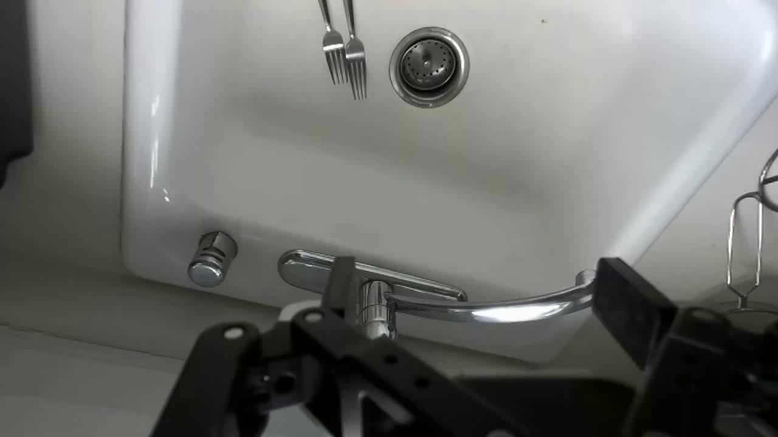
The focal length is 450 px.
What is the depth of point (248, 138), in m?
0.643
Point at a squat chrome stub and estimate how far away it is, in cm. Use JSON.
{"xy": [214, 258], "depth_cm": 50.8}
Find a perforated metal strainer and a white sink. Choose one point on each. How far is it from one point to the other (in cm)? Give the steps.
Perforated metal strainer: at (427, 67), depth: about 63.6 cm
White sink: at (291, 169), depth: about 65.5 cm
Difference across the image: about 24.5 cm
Depth difference = 65.5 - 63.6 = 1.9 cm
Straight-line distance = sqrt(difference across the image^2 + depth difference^2) = sqrt(24.5^2 + 1.9^2) = 24.6 cm
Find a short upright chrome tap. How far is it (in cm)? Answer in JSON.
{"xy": [376, 311], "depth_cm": 53.6}
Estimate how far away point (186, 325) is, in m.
0.561
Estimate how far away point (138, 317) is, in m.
0.547
